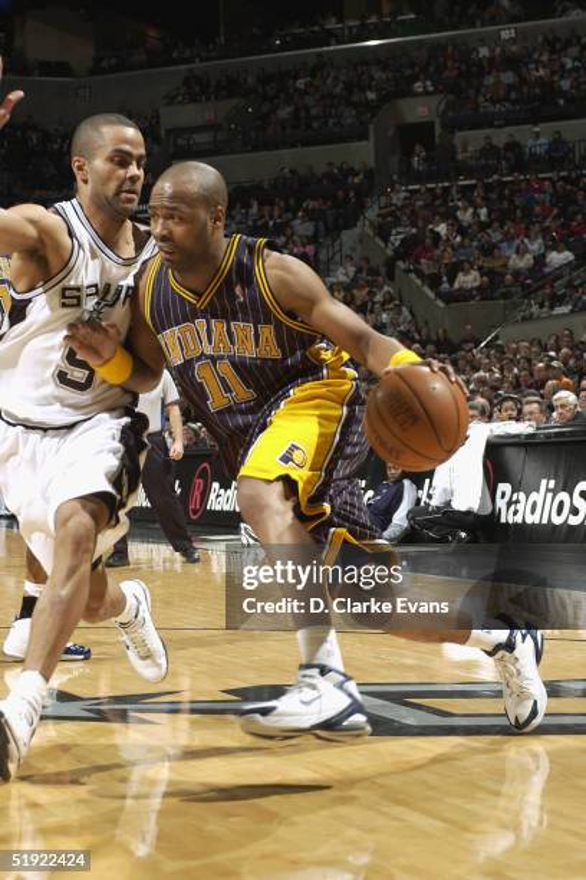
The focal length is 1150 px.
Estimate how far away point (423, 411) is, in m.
3.000
